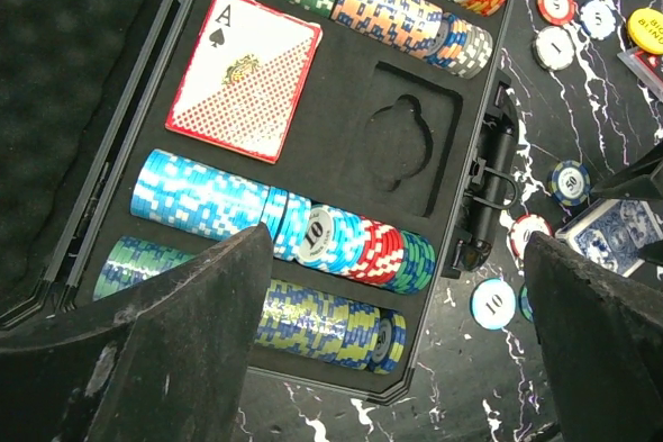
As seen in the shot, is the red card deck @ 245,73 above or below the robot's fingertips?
In the shot, the red card deck @ 245,73 is above the robot's fingertips.
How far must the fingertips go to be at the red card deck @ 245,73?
The red card deck @ 245,73 is 18.2 cm away.
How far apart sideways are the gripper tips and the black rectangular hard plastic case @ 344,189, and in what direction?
Looks like 3.4 cm left.
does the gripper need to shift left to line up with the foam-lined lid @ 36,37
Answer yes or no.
yes
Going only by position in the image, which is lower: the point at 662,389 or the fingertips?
The point at 662,389 is lower in the image.
